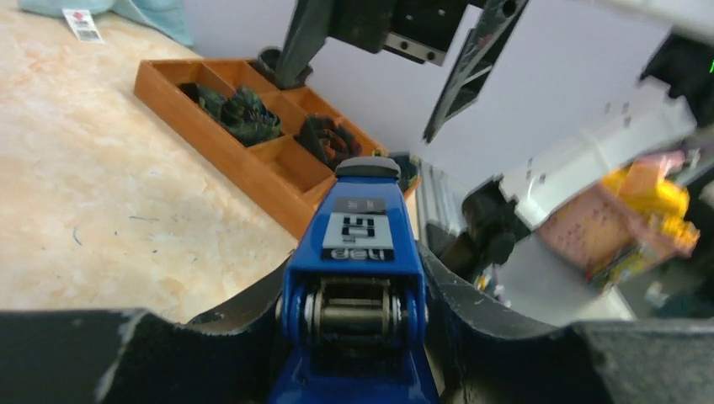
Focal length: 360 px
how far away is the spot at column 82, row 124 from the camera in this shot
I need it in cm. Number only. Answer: 38.1
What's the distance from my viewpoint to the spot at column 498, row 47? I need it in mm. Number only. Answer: 224
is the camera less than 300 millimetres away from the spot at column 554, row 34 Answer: nope
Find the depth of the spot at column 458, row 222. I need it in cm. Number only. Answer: 68.4
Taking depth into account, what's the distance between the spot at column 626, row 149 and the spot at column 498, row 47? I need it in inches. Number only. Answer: 10.8
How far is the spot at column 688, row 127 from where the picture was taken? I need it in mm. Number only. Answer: 374
